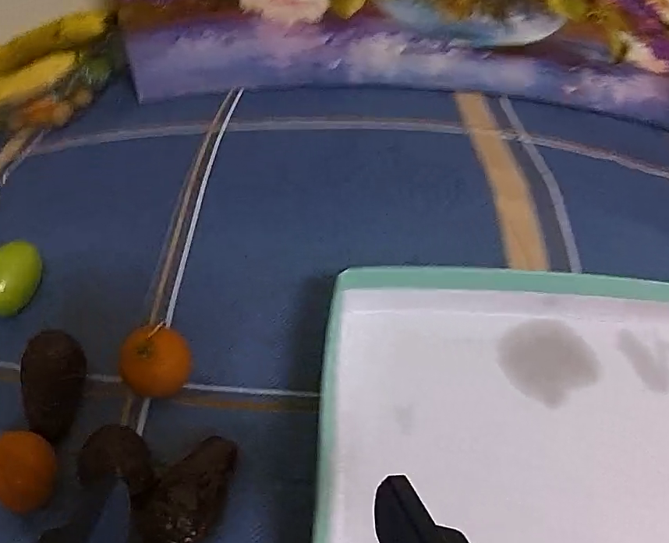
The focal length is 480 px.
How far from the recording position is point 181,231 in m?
0.291

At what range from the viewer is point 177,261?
275 mm

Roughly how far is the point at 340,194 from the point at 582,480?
0.217 meters

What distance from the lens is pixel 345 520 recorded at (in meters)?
0.179

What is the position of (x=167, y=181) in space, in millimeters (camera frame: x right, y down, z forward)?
(-116, -68, 325)

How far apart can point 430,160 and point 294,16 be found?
0.576 feet

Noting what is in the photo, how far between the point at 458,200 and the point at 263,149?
14.2 cm

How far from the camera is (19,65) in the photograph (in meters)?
0.383

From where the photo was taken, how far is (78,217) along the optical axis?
307 millimetres

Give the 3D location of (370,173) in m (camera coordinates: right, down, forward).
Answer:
(0.026, -0.067, 0.320)

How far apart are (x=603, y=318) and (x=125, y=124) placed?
399 mm

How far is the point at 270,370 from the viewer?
0.229 m

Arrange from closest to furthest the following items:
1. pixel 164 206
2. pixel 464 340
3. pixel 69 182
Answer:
pixel 464 340
pixel 164 206
pixel 69 182

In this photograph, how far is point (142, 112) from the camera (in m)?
0.400

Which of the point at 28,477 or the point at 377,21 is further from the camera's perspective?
the point at 377,21

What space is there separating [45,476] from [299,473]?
11.7cm

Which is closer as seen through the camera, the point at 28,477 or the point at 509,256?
the point at 28,477

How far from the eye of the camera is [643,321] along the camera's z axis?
0.800ft

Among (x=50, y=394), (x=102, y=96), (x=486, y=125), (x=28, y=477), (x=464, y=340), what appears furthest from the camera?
(x=102, y=96)

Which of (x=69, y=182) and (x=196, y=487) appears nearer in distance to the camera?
(x=196, y=487)

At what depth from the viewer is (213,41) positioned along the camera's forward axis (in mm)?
385

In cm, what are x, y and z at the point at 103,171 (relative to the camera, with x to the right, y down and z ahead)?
(-17.7, -8.6, 34.1)

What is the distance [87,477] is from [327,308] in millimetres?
145
